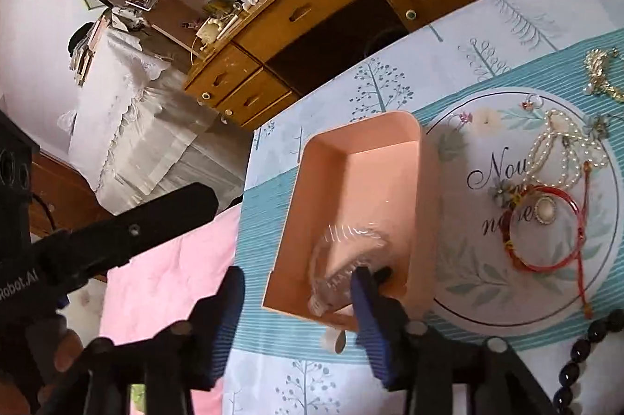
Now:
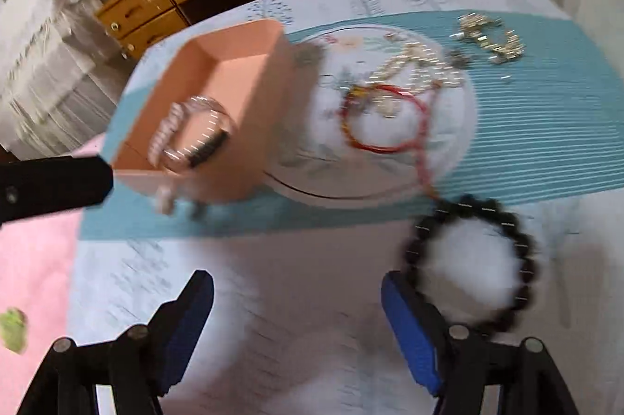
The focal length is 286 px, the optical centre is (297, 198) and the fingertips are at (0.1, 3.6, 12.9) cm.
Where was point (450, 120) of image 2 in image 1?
[602, 216]
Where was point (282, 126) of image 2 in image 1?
[441, 242]
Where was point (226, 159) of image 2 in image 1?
[395, 293]
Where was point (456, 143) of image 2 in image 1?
[610, 245]
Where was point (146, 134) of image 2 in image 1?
[294, 256]
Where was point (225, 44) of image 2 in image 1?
[352, 137]
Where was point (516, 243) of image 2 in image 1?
out of view
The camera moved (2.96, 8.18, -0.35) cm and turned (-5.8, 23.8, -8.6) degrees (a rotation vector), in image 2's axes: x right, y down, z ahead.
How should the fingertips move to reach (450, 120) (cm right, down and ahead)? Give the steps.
Match in image 1: (602, 216)
Lens distortion: too large to triangulate
Depth by eye ≈ 18.3 cm
Right of the camera ≈ 11.3 cm
Down from the camera ≈ -5.7 cm
From the fingertips = (right, down, depth) − fingertips = (11.3, -5.7, 18.3) − (0.1, 3.6, 12.9) = (11.2, -9.3, 5.4) cm
If I closed now, would that point be between the fingertips? no
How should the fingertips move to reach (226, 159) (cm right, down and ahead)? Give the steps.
Match in image 1: (395, 293)
Lens distortion: too large to triangulate
Depth by eye ≈ 17.9 cm
Right of the camera ≈ -4.6 cm
Down from the camera ≈ -2.5 cm
From the fingertips = (right, down, depth) − fingertips = (-4.6, -2.5, 17.9) − (0.1, 3.6, 12.9) = (-4.7, -6.1, 5.0) cm
If I closed now, would that point be between the fingertips? no
